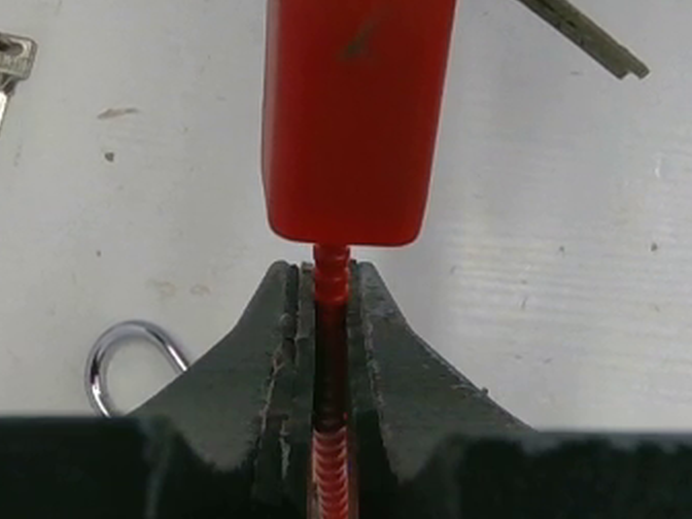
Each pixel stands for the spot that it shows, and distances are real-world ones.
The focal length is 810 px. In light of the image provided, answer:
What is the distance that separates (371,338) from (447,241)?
0.563 feet

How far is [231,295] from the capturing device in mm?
280

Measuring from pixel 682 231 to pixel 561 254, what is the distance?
0.130ft

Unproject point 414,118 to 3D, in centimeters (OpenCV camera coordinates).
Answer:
(0.7, -1.4, 8.1)

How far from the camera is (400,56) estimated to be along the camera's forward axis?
0.253ft

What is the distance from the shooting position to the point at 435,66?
7.9 centimetres

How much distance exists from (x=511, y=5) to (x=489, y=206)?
0.237 ft

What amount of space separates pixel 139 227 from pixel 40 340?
5.3cm

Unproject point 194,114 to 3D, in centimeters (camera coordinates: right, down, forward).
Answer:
(-5.5, -5.3, 28.9)

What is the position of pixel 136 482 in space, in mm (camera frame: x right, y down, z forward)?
(-9, 9, 34)

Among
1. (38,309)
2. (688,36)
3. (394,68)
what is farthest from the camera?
(38,309)

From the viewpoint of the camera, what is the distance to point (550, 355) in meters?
0.265

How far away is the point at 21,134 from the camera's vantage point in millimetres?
297

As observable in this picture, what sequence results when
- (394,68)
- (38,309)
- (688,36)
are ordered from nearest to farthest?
1. (394,68)
2. (688,36)
3. (38,309)

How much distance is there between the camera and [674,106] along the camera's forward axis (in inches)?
10.52

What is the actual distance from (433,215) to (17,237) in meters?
0.151

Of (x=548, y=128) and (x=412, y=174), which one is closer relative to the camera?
(x=412, y=174)

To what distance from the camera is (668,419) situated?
0.258 meters

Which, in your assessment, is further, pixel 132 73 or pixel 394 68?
pixel 132 73

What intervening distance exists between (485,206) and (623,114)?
56mm

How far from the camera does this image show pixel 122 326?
282mm

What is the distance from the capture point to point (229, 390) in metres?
0.088

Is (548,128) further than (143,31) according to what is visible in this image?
No
